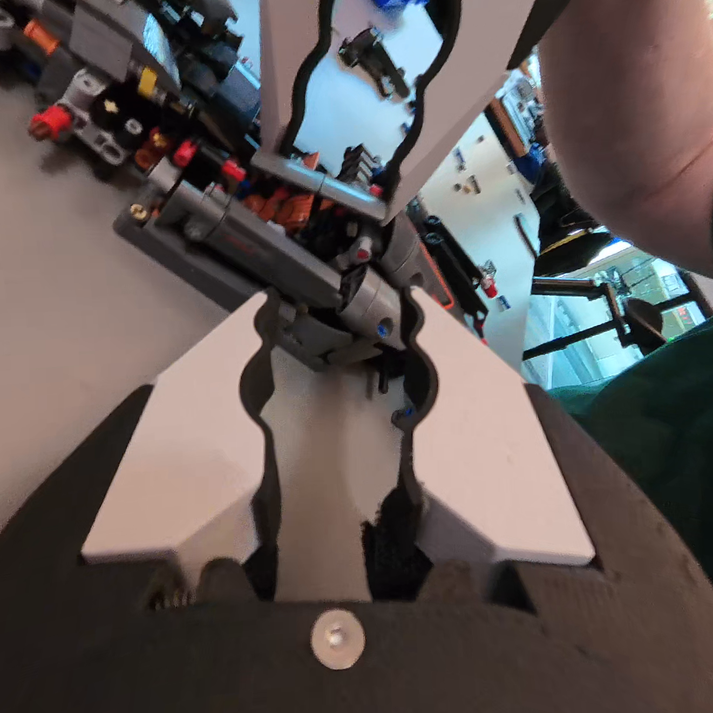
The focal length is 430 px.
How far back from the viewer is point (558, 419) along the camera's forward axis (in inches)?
3.40

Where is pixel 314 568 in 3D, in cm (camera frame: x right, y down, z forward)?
(-1.6, 7.8, 16.5)

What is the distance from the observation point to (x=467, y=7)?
0.123 metres

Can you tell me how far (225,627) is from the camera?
5.1cm

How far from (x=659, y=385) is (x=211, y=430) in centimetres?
31.4

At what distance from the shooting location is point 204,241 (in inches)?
5.82

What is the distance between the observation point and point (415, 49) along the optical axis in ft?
1.900

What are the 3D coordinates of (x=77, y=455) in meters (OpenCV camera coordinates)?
(-0.049, 0.017, 0.075)

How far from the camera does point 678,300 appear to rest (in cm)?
112.6

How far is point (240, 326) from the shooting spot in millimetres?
110

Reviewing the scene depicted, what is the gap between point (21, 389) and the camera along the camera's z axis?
0.111 metres

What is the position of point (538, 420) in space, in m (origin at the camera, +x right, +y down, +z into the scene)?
(0.034, 0.012, 0.085)

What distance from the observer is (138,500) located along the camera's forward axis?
68 mm

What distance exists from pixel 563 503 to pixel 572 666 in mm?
25

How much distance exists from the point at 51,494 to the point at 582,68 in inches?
12.97
